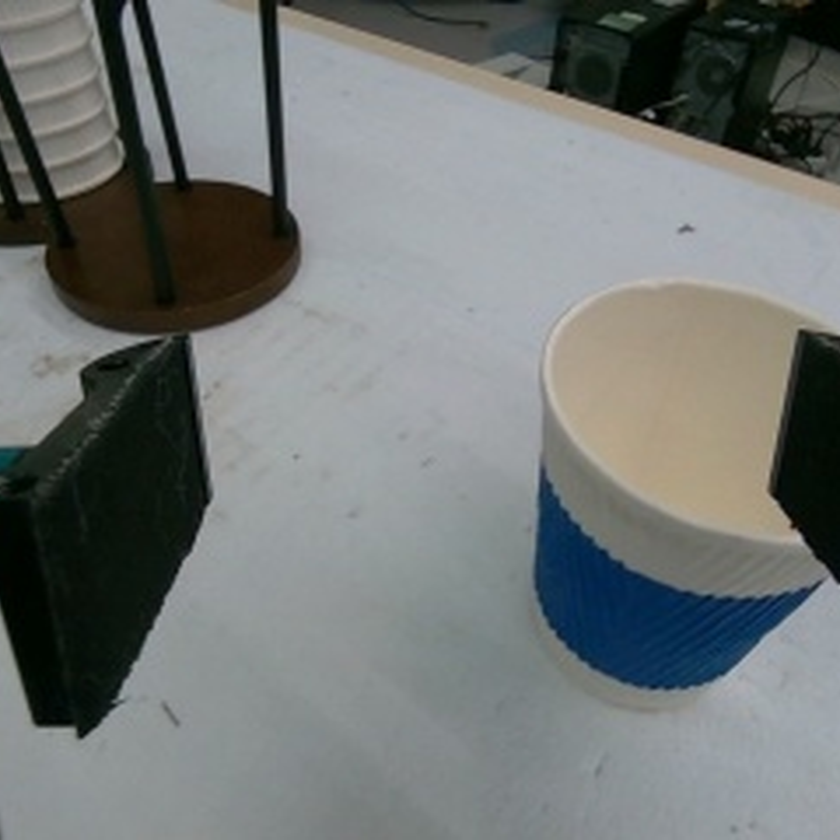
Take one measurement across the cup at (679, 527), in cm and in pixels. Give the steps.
Actual size ~ 10.2 cm
Opposite edges: (679, 281), (679, 694)
Size in pixels = 694 - 281 = 413 px
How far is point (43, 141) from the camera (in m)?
0.34
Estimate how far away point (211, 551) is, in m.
0.23
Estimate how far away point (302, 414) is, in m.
0.28
